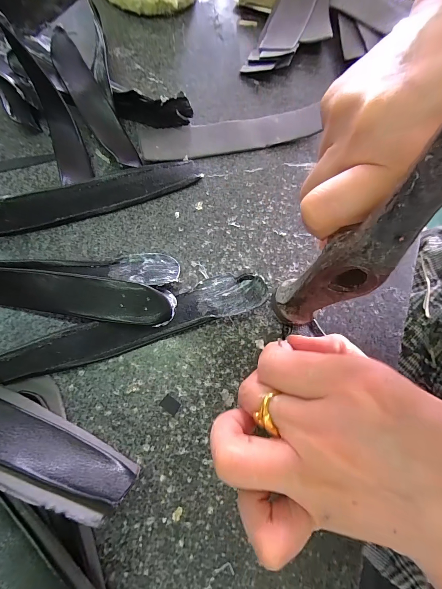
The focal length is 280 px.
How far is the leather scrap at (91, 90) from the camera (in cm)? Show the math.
Edge pixels: (52, 35), (135, 167)
Physical span ~ 13.0 cm
Span in pixels = sqrt((135 - 52)**2 + (167 - 35)**2) = 156 px
Distance from the camera = focal length * physical span / span in pixels = 280 * 13.0 / 156 = 23.3 cm
